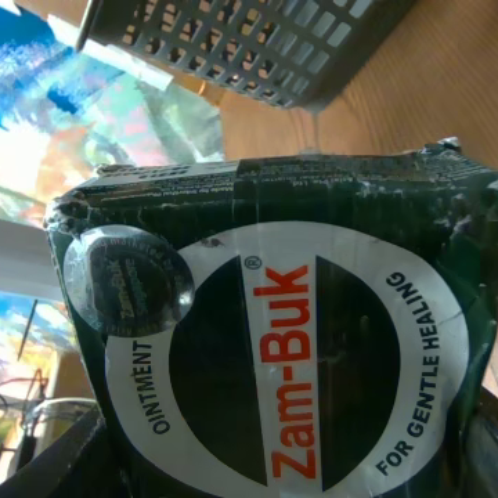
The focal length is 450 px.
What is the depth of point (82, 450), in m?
0.064
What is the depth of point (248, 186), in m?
0.059
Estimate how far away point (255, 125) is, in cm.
72.1
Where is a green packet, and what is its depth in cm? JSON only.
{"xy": [282, 281], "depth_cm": 6.1}
